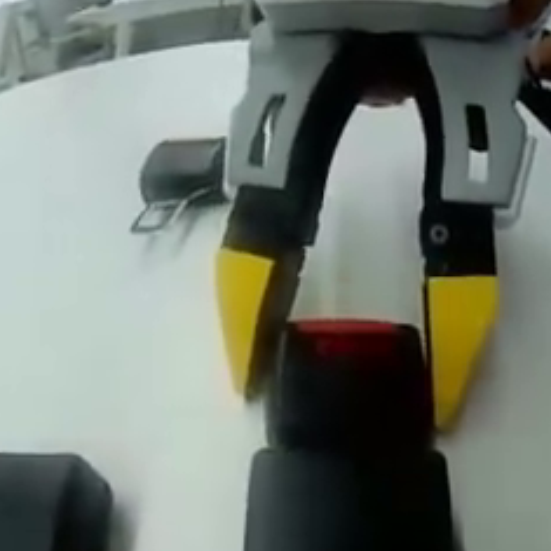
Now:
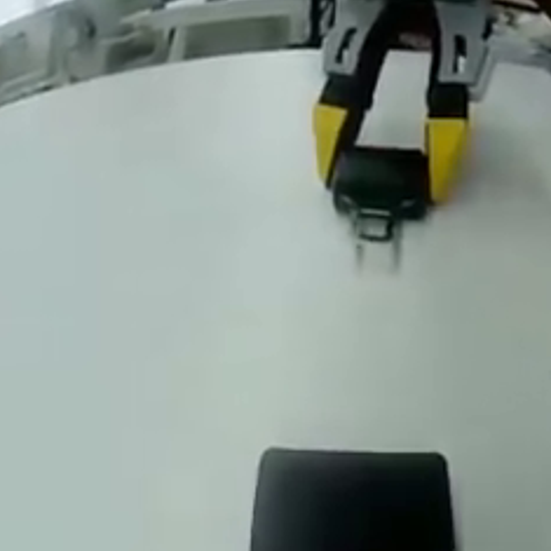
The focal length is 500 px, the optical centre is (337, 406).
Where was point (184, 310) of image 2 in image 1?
out of view
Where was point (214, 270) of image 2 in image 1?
[26, 264]
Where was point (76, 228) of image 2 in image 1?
out of view
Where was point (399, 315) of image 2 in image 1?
[164, 290]
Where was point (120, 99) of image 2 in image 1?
[24, 103]
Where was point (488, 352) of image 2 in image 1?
hidden
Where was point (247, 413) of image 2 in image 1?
[8, 390]
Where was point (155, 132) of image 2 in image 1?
[36, 135]
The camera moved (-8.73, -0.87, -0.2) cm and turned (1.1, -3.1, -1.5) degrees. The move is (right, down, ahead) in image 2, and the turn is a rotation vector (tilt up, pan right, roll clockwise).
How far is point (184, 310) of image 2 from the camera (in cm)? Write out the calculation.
Match in image 1: out of view, so can't triangulate
Estimated depth ≈ 20.7 cm
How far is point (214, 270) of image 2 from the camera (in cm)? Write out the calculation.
Match in image 1: (26, 264)
Lens distortion: too large to triangulate
Estimated depth ≈ 22.4 cm
